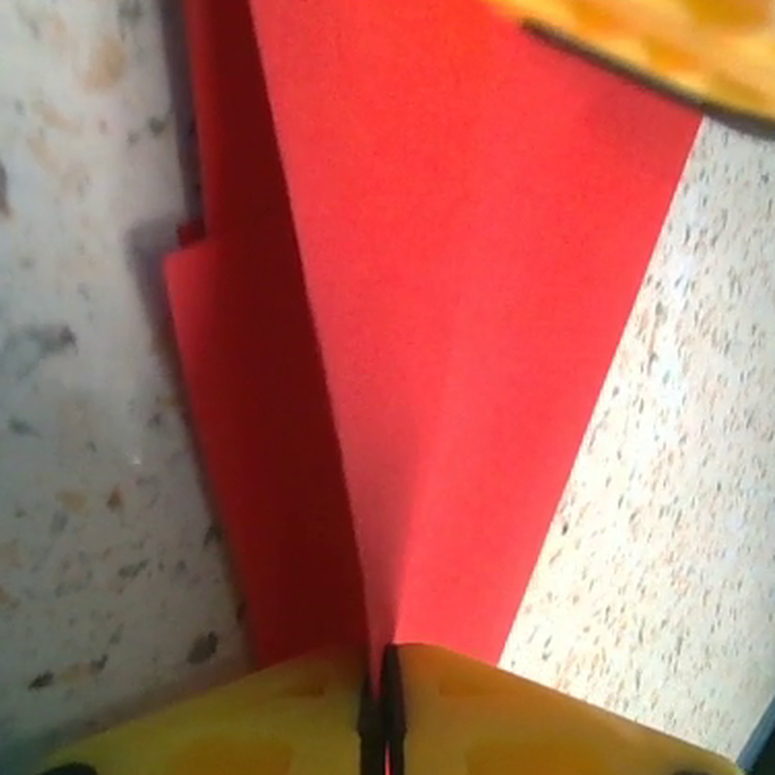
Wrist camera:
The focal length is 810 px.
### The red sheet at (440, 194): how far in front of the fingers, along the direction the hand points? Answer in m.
Approx. 0.023 m.

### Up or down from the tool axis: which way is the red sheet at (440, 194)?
Up.

